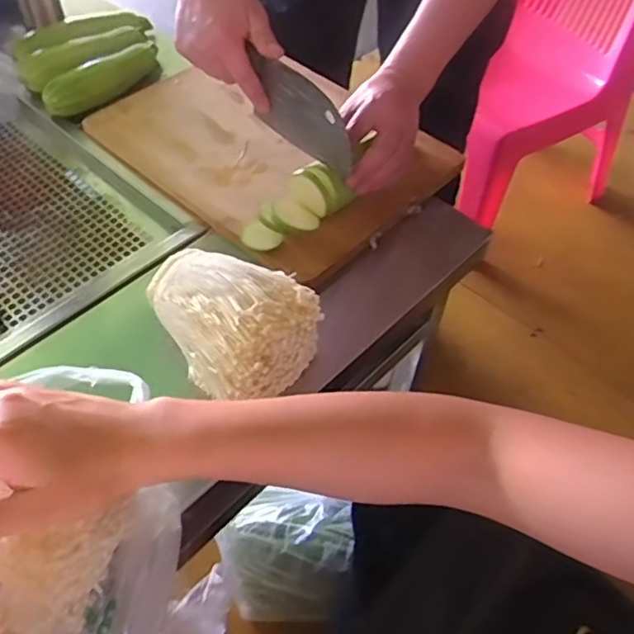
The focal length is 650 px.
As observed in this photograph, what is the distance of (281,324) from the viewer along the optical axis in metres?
0.579

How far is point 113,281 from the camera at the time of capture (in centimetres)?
70.1

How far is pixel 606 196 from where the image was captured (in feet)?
5.854

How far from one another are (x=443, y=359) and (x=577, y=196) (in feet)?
2.276

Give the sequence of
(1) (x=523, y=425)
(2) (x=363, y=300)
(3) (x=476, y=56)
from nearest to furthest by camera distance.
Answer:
1. (1) (x=523, y=425)
2. (2) (x=363, y=300)
3. (3) (x=476, y=56)

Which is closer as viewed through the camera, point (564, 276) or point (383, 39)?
point (383, 39)

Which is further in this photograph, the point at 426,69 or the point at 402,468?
the point at 426,69

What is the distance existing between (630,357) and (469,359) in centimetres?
36.0

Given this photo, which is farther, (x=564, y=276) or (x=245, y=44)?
(x=564, y=276)

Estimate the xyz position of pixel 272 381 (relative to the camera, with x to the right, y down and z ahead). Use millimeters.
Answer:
(-41, 58, 584)

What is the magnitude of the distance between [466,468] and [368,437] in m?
0.065

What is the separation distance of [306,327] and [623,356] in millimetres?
1077

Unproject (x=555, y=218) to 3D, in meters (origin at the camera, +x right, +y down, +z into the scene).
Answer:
(0.622, -0.257, 1.688)

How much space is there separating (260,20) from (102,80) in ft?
1.023

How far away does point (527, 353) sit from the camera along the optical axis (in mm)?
1428

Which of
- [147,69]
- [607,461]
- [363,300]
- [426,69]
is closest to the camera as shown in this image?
[607,461]

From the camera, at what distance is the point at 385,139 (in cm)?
71.7

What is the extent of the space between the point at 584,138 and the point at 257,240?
136.8 centimetres

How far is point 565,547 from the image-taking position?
1.227 ft

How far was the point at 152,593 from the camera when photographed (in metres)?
0.455

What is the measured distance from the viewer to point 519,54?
1.453 metres

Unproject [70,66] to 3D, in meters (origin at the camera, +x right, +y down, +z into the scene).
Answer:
(-0.340, -0.346, 0.896)

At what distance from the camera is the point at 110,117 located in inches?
33.41
